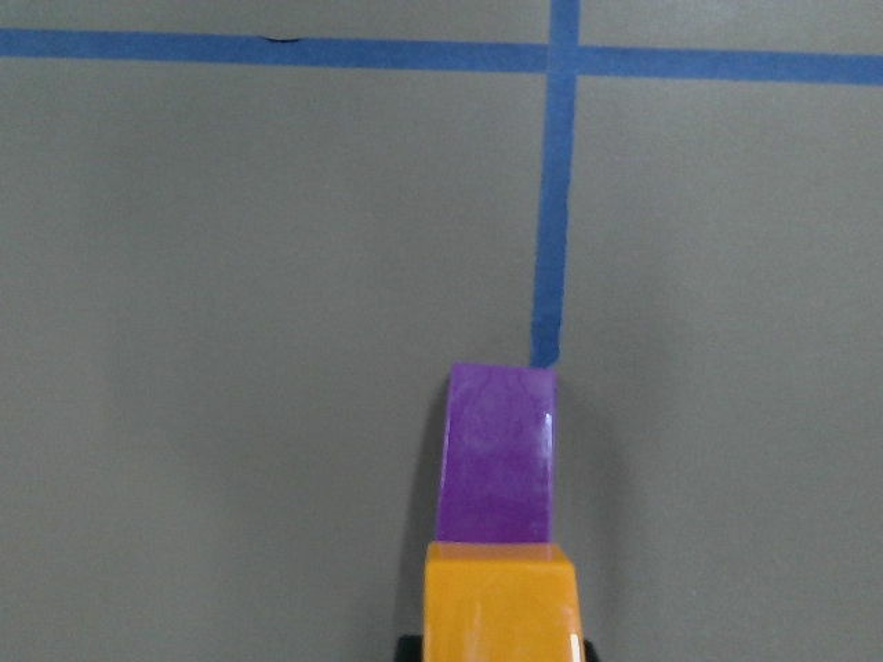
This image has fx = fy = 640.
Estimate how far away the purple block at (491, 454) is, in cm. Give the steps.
Actual size: about 3.0 cm
Edges: (444, 452), (552, 458)
Apparent size = sqrt((552 - 444)^2 + (458 - 452)^2) = 108 px
Depth = focal length * actual size / apparent size = 640 * 3.0 / 108 = 17.8 cm
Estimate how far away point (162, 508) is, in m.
0.216
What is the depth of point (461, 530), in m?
0.172
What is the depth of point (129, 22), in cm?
22.5
